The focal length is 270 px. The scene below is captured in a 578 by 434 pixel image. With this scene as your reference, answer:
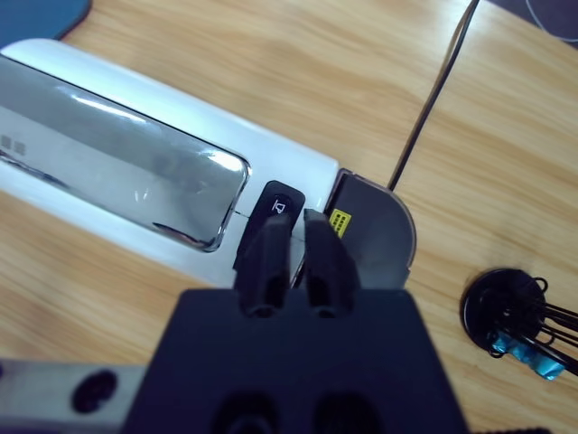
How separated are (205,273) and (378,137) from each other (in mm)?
290

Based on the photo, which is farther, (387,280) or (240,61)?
(240,61)

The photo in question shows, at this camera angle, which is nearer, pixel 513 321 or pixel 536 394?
pixel 513 321

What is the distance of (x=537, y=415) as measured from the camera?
0.353 metres

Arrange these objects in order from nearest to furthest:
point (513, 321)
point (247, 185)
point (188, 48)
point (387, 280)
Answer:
point (247, 185)
point (387, 280)
point (513, 321)
point (188, 48)

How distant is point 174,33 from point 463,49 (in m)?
0.367

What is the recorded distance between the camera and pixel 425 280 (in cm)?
34.9

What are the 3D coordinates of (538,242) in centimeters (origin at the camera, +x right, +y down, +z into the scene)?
(31.7, 1.8, 34.5)

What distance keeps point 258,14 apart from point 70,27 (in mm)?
247

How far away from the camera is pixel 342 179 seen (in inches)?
6.98

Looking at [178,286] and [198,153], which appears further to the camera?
[178,286]

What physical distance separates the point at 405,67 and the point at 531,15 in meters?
1.300

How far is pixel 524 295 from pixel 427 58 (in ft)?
1.055

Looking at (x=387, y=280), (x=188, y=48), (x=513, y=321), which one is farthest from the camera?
(x=188, y=48)

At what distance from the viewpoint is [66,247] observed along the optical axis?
35.2cm

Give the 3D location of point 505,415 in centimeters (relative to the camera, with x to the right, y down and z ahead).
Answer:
(28.5, 25.3, 35.4)

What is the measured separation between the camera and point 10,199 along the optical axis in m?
0.350

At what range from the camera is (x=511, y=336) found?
30.1 centimetres

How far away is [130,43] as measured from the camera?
0.339 metres

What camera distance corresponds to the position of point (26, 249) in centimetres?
35.3

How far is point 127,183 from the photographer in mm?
127

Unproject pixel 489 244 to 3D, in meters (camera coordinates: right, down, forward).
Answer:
(0.251, 0.020, 0.346)

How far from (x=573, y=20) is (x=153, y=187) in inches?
70.55
